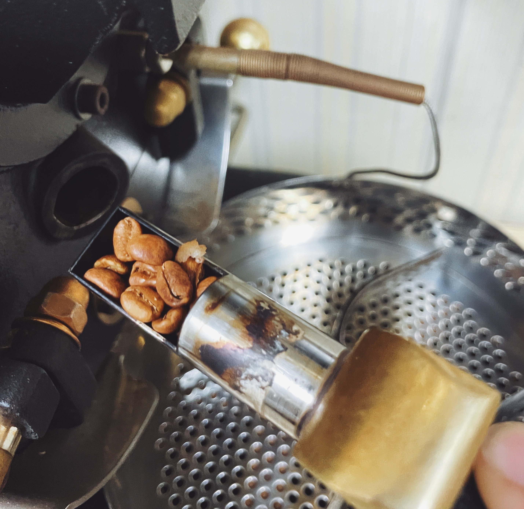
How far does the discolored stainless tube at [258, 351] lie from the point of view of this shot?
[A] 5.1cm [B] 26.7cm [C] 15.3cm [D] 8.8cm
C

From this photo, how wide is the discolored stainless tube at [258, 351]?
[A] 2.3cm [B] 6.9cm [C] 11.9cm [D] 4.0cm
A

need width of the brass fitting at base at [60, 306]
1.8cm.

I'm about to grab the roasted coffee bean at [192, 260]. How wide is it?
0.7cm.

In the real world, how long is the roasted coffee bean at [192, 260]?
1.1cm.

